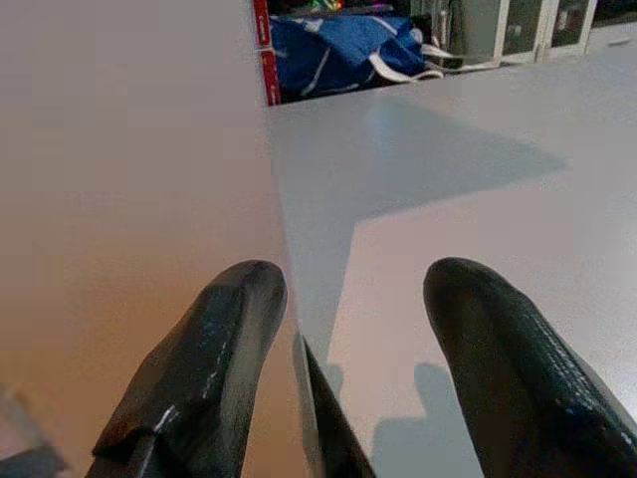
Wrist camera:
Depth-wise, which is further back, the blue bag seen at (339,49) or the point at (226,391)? The blue bag seen at (339,49) is more distant.
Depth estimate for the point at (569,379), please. It's 61 mm away.
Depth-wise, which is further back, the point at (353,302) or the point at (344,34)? The point at (344,34), by depth.
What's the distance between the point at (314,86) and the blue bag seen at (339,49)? That's roughly 87 mm.
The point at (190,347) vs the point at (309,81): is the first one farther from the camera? No
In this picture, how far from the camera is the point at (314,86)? Maybe 841 mm.
